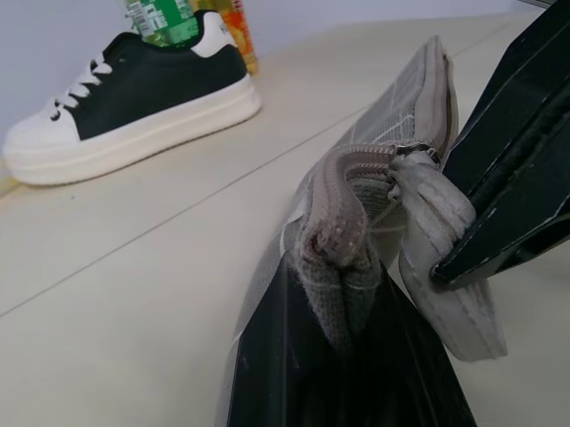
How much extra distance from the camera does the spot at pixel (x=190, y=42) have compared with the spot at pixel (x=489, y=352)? 31.8 cm, approximately.
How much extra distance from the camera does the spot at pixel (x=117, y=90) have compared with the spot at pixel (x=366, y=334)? 31.1 cm, approximately.
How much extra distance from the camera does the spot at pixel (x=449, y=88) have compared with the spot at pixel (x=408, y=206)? 3.0 cm, approximately.
